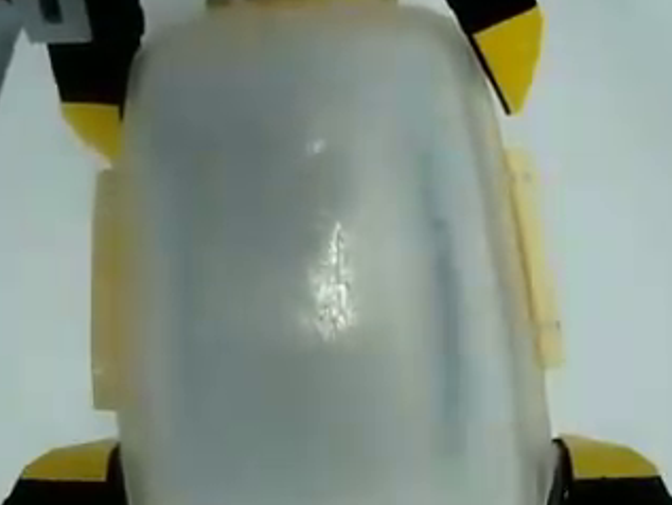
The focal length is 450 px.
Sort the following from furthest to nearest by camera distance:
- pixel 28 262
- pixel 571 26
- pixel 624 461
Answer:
pixel 571 26 > pixel 28 262 > pixel 624 461

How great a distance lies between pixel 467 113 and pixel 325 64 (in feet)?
0.153

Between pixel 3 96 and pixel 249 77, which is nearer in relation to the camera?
pixel 249 77

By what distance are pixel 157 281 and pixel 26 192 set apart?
0.408 feet

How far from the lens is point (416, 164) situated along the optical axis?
0.416 feet

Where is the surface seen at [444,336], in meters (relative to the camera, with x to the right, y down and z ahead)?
(0.029, 0.023, 0.119)

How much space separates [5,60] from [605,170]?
353 millimetres

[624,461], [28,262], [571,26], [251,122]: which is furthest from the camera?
[571,26]

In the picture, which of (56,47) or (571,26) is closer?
(56,47)

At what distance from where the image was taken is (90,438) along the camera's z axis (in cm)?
15.4

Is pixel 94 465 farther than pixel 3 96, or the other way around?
pixel 3 96

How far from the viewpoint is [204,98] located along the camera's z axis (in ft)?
0.401

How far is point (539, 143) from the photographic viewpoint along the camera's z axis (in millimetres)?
196

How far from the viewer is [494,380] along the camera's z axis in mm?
116

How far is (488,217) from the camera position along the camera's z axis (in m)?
0.125

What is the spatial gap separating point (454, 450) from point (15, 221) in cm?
20.3

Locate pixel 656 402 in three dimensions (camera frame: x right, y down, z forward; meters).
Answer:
(0.155, 0.075, 0.170)

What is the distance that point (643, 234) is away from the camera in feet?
0.621

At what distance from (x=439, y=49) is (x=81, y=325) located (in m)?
0.173

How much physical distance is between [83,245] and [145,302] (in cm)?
8.8

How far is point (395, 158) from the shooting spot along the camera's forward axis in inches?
4.98

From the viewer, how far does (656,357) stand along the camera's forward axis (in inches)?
6.88

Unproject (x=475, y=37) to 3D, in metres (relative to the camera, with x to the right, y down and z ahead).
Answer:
(0.037, -0.056, 0.103)
